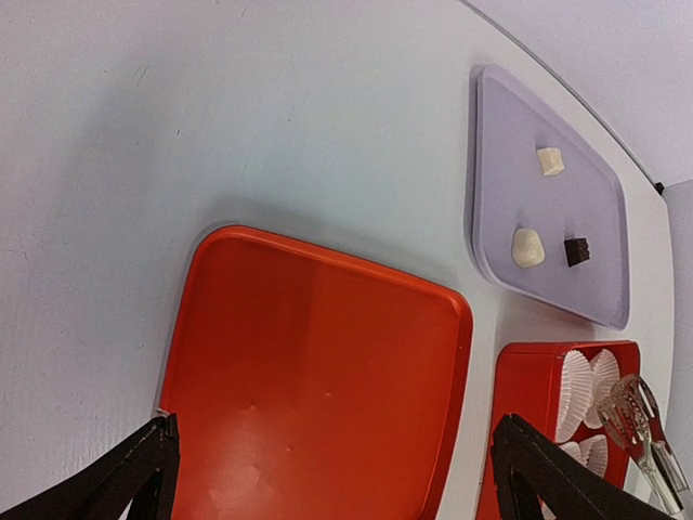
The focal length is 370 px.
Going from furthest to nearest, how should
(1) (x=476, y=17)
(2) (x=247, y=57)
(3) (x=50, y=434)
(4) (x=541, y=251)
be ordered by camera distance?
(1) (x=476, y=17) → (4) (x=541, y=251) → (2) (x=247, y=57) → (3) (x=50, y=434)

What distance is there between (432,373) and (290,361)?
9.9cm

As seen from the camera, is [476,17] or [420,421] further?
[476,17]

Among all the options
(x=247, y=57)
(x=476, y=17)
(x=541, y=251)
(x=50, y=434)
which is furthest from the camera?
(x=476, y=17)

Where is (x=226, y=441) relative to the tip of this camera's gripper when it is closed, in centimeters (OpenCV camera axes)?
(-5.7, 4.5, 7.7)

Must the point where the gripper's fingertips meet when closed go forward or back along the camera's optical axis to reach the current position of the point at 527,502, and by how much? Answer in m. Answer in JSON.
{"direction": "back", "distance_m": 0.020}

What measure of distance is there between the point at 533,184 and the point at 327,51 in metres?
0.222

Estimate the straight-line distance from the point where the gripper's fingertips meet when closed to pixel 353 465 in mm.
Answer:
128

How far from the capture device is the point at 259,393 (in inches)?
7.16

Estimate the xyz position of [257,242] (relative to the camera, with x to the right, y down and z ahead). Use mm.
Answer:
(-42, -6, 195)

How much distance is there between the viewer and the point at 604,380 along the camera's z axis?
293 millimetres

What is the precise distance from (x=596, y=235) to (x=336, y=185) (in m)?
0.337

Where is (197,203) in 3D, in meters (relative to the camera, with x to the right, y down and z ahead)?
(-0.074, -0.027, 0.187)

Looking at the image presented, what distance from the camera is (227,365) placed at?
178 millimetres

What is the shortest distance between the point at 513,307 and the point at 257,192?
0.716 ft

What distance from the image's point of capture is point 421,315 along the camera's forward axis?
0.234m

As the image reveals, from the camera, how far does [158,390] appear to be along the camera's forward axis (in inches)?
6.37

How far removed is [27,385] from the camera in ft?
0.432

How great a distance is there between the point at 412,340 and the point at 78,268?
0.650 feet

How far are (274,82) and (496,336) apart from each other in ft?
0.798

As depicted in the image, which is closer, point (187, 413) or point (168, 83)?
point (187, 413)

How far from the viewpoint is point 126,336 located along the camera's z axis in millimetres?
160

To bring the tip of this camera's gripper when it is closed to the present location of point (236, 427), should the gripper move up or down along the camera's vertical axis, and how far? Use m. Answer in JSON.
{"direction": "down", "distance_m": 0.038}

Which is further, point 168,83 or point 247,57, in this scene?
point 247,57

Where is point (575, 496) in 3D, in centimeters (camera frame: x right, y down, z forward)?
(4.8, 4.8, 5.2)

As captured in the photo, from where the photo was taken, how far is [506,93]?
0.325 meters

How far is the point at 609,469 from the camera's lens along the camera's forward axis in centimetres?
27.0
